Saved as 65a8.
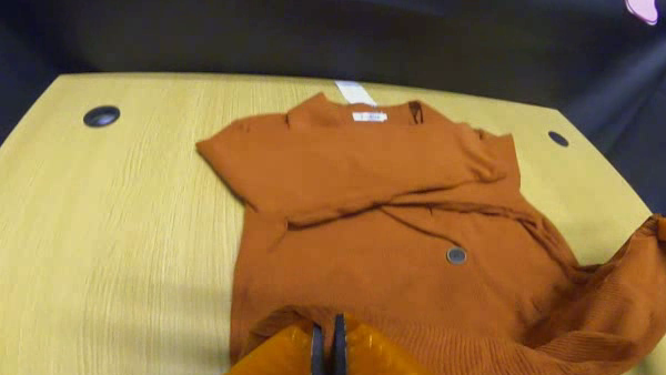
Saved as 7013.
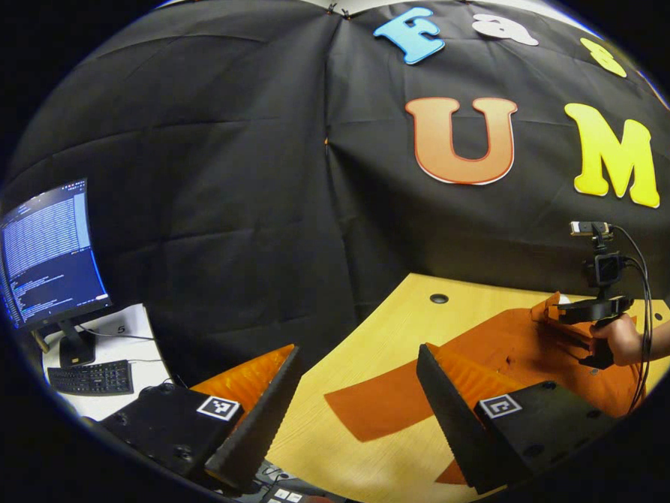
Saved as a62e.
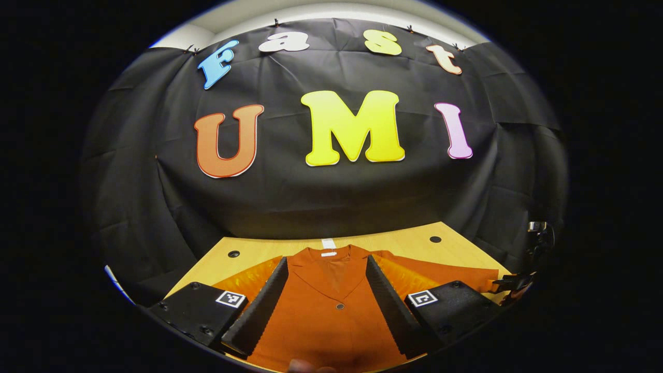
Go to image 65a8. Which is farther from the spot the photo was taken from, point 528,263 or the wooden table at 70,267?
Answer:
point 528,263
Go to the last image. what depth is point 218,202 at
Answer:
0.592 metres
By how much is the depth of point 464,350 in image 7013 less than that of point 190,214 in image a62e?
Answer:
0.216 metres
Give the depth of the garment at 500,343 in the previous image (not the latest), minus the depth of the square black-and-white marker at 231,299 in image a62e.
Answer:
0.321 metres
